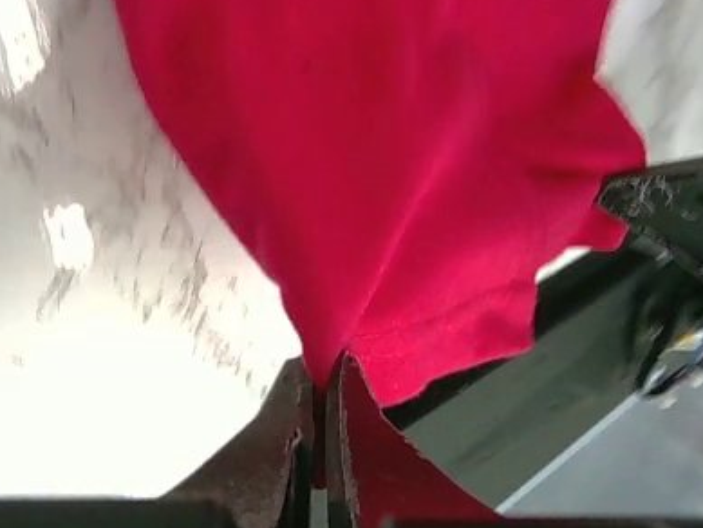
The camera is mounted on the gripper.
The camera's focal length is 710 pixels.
Query: camera to point (x=201, y=4) distance pls
Answer in cm. A rough figure will do.
Result: 17 centimetres
Query: Camera distance of point (x=224, y=91), in cm? A rough figure will do.
Result: 18 centimetres
Query: How far is point (x=185, y=216) from where the picture was taken, in cm? A rough figure will do.
Result: 19 centimetres
Query: Tell me if point (x=140, y=400) is nearer to the camera than 47 centimetres.
Result: yes
Query: Which is the more faraway one, point (x=185, y=44) or point (x=309, y=80)?
Result: point (x=309, y=80)
Query: How far off is point (x=309, y=80) from point (x=185, y=216), in cm? A rough figure will do.
Result: 5 centimetres
